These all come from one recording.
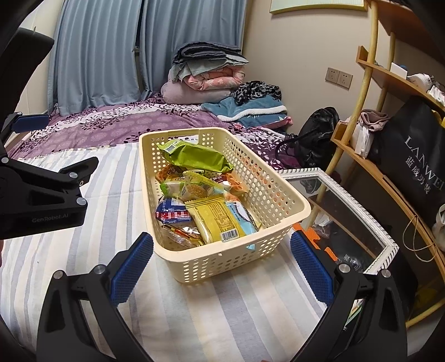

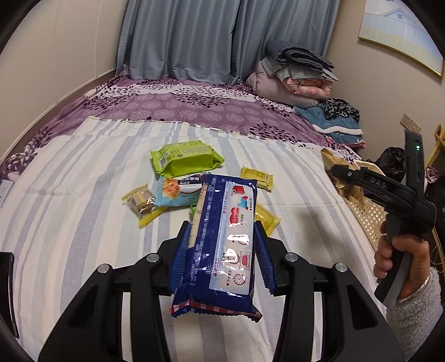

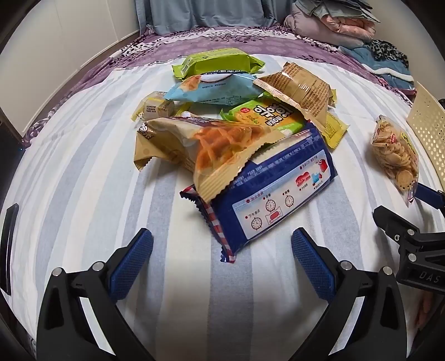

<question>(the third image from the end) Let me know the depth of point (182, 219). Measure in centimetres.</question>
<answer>The depth is 20.4 centimeters.</answer>
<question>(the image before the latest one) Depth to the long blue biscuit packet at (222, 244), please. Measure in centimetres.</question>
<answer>9.8 centimeters.</answer>
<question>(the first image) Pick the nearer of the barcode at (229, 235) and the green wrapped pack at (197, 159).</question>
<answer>The closer one is the barcode.</answer>
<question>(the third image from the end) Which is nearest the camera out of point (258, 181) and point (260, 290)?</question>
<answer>Should be point (260, 290).</answer>
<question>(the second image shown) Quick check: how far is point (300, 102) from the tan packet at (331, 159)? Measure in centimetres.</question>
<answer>They're about 120.1 centimeters apart.</answer>
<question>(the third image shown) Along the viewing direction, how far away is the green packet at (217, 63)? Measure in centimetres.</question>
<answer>About 21.9 centimeters.</answer>
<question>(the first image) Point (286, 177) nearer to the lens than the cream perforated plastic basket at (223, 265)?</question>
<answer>no</answer>
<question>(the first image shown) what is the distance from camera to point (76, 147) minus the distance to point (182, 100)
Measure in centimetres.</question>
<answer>Something like -58.6 centimeters.</answer>
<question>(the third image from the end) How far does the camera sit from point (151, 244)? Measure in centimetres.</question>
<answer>The camera is 10.1 centimeters from point (151, 244).</answer>
